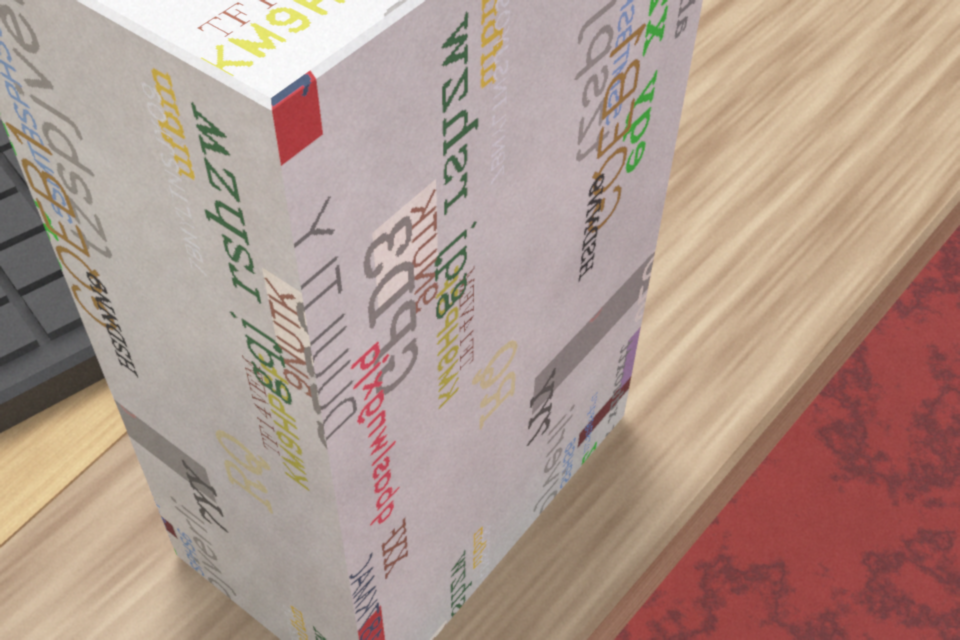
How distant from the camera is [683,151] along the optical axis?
36.8cm

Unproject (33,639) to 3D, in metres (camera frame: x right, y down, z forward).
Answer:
(-0.102, 0.073, 0.259)

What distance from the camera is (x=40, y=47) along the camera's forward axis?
145 millimetres

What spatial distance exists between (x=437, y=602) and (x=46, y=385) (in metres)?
0.12

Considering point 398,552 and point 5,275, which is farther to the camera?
point 5,275

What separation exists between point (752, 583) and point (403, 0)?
0.99m

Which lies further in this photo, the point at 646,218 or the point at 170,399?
the point at 646,218

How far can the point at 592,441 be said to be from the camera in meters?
0.29

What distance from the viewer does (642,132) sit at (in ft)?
0.69

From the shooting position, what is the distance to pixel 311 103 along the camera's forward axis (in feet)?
0.41

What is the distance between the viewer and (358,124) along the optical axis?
13.3 centimetres

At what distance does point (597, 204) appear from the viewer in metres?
0.21

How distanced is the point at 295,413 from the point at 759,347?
18.2cm

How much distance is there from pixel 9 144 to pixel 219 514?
0.17 meters

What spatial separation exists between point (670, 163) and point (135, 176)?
0.12 m

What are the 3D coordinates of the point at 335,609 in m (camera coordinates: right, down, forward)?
(-0.028, 0.055, 0.217)

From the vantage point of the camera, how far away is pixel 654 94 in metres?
0.20

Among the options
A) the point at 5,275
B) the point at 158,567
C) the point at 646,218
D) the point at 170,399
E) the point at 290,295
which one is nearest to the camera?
the point at 290,295

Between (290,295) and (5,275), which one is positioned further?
(5,275)

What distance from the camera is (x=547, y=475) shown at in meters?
0.27

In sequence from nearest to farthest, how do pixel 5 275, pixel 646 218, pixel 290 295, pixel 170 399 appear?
pixel 290 295, pixel 170 399, pixel 646 218, pixel 5 275

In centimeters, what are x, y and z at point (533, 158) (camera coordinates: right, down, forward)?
(0.8, -2.5, 17.7)

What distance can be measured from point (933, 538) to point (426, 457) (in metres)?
0.99
